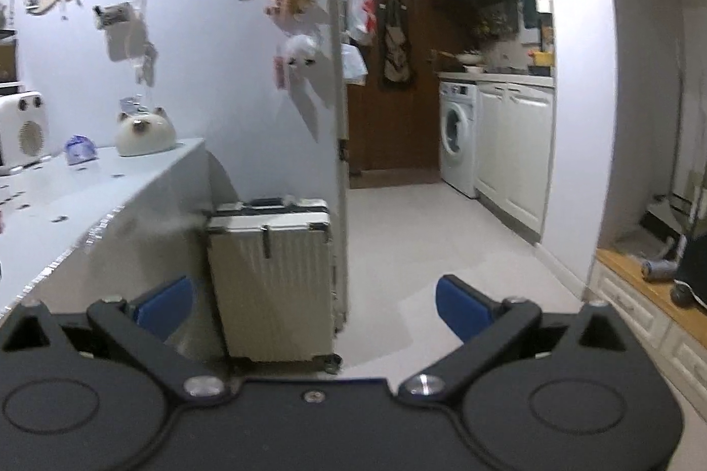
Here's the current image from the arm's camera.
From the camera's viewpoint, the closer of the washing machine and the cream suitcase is the cream suitcase.
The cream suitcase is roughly 1.1 feet across.
